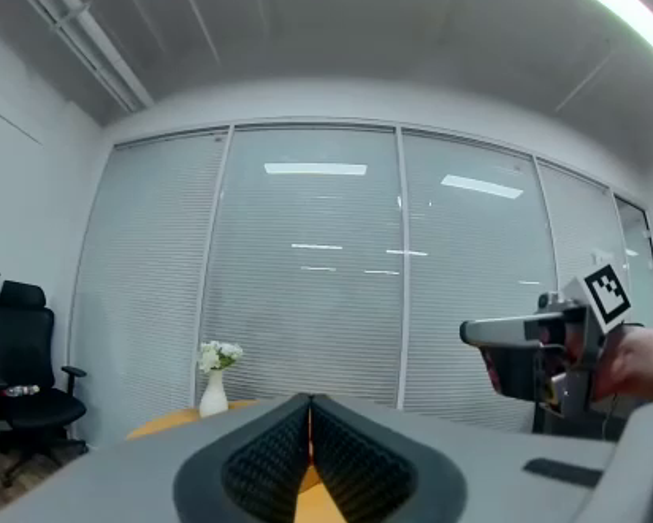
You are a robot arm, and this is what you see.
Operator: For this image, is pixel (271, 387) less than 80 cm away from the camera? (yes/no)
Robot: No
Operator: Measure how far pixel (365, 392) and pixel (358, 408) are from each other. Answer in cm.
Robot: Approximately 122 cm
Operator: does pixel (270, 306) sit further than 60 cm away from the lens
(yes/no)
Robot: Yes
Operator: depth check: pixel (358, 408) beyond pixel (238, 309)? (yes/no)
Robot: No
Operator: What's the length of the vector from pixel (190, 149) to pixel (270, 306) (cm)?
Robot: Approximately 124 cm
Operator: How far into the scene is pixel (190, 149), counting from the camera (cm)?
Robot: Approximately 145 cm
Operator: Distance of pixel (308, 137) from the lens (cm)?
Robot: Approximately 147 cm
